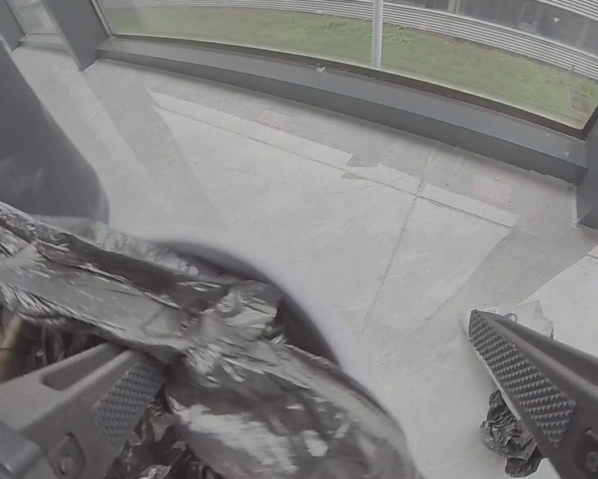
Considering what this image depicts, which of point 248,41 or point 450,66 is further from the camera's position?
point 248,41

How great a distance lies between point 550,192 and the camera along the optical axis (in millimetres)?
362

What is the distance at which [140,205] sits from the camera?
0.48m

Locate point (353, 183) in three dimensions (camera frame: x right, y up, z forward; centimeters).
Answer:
(8.2, 8.2, 43.5)

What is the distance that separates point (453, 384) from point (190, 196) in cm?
45.2

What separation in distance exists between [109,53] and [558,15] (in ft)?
3.92

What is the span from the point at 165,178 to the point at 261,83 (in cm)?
27.3

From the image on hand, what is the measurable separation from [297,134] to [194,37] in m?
0.45

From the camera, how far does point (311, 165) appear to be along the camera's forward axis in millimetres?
465

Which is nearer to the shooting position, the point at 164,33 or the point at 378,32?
the point at 378,32

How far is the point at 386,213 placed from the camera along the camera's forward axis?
0.40 metres

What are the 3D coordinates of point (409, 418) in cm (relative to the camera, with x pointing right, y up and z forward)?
(11.3, -19.8, 29.5)

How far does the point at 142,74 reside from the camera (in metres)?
0.70

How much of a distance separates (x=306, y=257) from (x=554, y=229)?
1.175 feet

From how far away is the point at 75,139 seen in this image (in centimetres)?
61.3

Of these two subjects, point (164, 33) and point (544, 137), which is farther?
point (164, 33)

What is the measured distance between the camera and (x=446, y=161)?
0.42 metres

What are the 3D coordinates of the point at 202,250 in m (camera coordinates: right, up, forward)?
(-0.051, -0.007, 0.156)

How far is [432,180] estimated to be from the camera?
0.41 meters

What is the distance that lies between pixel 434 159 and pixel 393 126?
0.319 ft

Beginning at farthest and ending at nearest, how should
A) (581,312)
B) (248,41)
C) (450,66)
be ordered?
(248,41), (450,66), (581,312)

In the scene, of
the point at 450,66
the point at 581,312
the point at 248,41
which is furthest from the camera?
the point at 248,41

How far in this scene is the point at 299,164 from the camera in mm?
470
